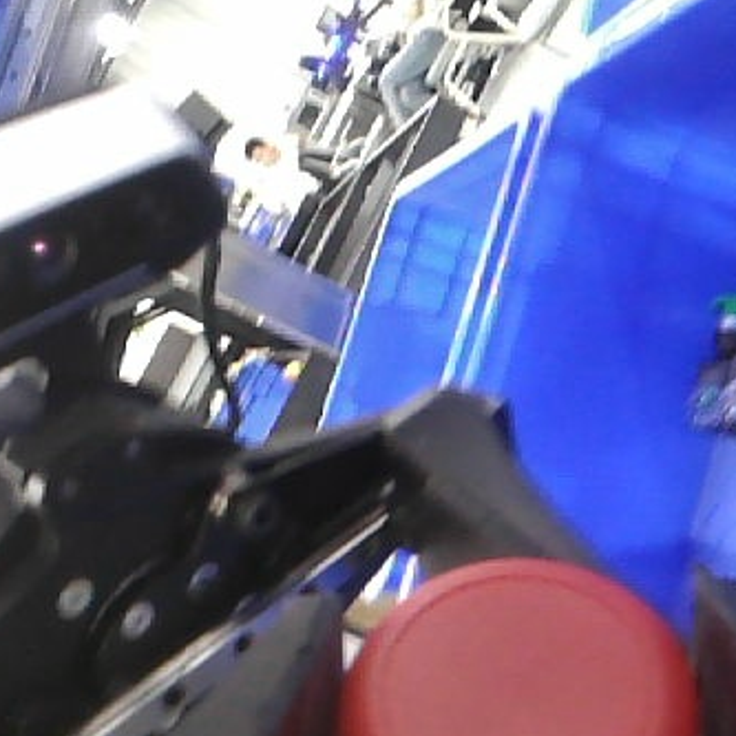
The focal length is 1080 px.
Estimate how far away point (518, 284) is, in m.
0.599
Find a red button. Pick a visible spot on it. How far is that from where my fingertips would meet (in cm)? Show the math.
Where the fingertips would meet: pixel (518, 669), depth ≈ 11.7 cm
Red button: pixel (520, 717), depth ≈ 10.5 cm
Forward = object depth - fingertip depth = 10.5 - 11.7 = -1.2 cm
Right of the fingertips ≈ 0.0 cm
Down from the fingertips ≈ 0.1 cm
Distance = √(forward² + right² + down²) = √((-1.2)² + 0.0² + 0.1²) = 1.2 cm
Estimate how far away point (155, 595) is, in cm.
18.8
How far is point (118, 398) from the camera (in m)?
0.208
